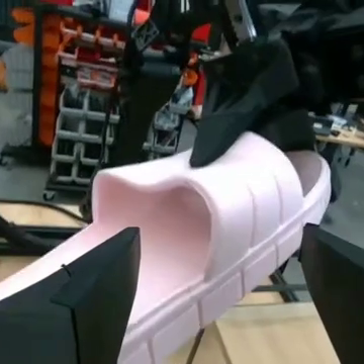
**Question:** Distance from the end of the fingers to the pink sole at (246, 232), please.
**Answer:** about 4.3 cm

